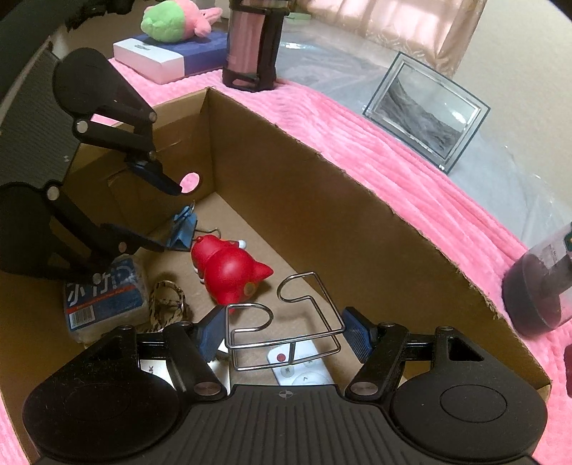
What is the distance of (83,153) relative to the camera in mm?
145

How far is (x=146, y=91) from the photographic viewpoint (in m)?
0.426

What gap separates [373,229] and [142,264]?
207 millimetres

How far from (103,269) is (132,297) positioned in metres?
0.054

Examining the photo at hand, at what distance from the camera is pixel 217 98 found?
18.6 centimetres

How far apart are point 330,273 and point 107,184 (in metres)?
0.195

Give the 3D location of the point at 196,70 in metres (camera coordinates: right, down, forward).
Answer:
(-0.201, -0.402, 0.488)

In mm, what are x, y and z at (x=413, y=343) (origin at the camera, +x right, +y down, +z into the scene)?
(46, 34, 84)

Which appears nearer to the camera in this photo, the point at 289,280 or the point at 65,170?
the point at 65,170

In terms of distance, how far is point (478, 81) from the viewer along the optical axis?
0.635 metres

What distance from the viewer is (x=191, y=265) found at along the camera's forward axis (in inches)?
9.50

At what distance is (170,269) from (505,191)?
71.7 centimetres

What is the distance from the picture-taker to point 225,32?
1.879 ft

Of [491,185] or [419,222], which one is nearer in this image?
[419,222]

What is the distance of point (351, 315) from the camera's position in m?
0.123

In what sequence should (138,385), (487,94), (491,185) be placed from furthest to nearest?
(487,94)
(491,185)
(138,385)

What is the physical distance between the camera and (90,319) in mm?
168

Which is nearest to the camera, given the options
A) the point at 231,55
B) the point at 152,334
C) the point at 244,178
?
the point at 152,334

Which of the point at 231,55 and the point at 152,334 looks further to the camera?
the point at 231,55

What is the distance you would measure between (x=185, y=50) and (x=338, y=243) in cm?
59.2

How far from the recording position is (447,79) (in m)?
0.375

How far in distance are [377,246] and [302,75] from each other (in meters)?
0.617

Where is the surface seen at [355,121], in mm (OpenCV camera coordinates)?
(129, -229, 441)
